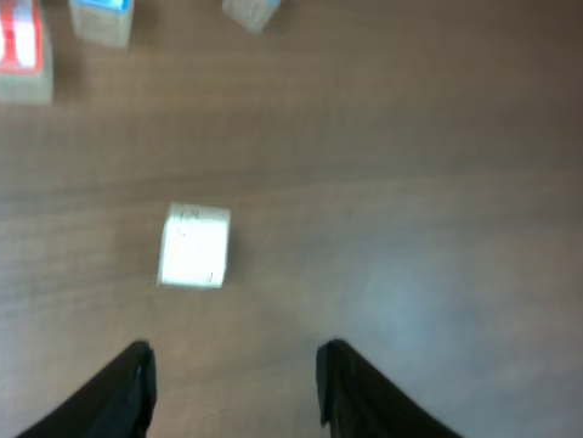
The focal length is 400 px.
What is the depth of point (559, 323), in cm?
27.8
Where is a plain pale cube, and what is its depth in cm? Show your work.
Location: (196, 245)
Opposite edges: (162, 243), (227, 249)
Apparent size = sqrt((227 - 162)**2 + (249 - 243)**2) = 65 px
Real size ~ 3.2 cm
Distance from the camera = focal length * real size / apparent size = 400 * 3.2 / 65 = 19.7 cm
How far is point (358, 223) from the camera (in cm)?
25.1
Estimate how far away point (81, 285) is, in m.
0.20
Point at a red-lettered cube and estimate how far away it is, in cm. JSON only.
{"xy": [7, 49], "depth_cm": 18.6}
